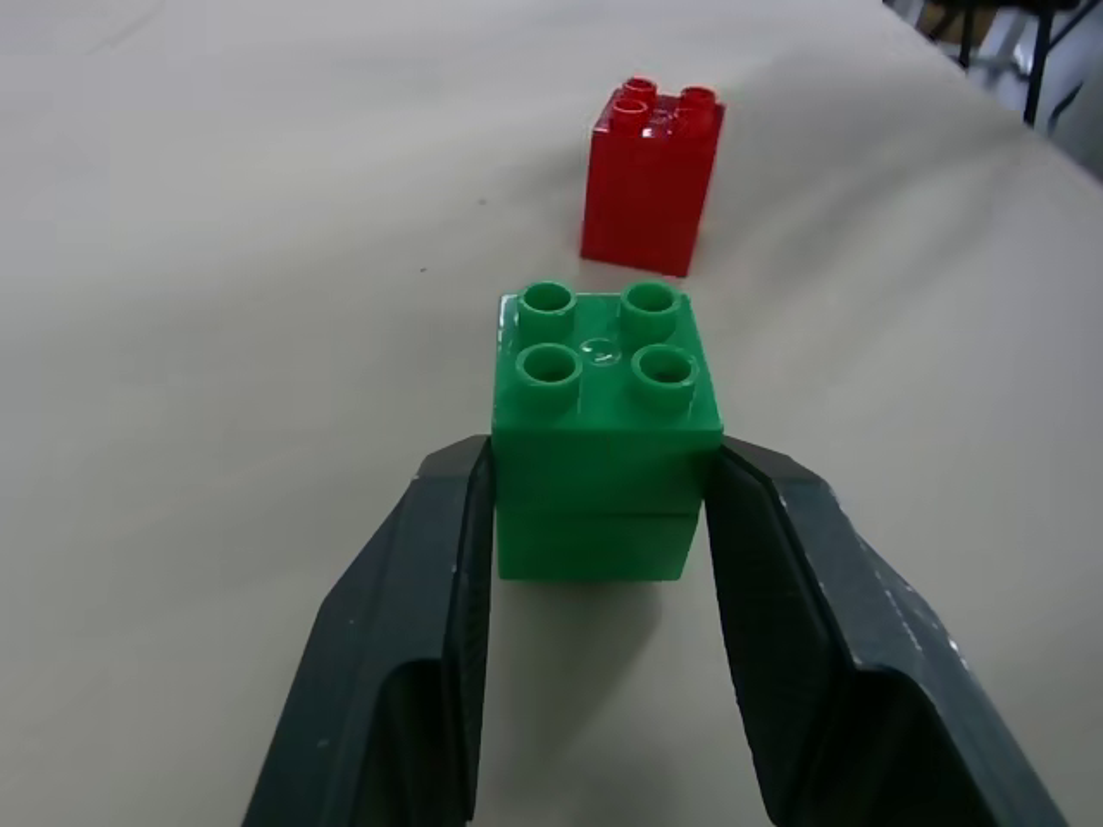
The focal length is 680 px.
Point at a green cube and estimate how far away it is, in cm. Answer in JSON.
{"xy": [607, 416], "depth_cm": 9.3}
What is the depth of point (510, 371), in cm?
10.0
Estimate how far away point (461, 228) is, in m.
0.195
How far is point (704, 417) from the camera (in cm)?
9.4
